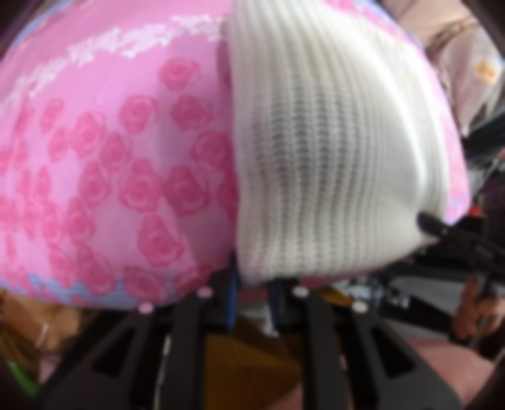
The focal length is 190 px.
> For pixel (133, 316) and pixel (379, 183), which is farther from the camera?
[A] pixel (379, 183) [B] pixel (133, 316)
A
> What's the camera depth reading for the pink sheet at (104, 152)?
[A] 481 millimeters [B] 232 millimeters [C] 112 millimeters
C
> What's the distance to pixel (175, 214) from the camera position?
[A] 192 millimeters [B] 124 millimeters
B
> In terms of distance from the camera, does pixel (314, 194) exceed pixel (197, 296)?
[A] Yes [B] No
A
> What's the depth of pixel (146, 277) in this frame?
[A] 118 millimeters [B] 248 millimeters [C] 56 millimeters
A
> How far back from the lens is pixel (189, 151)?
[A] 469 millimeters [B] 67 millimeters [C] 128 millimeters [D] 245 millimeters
C
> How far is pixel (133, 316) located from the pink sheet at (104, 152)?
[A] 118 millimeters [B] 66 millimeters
A
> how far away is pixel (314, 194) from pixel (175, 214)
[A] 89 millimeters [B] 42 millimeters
A
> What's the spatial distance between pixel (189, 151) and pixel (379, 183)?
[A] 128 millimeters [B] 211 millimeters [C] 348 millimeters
A
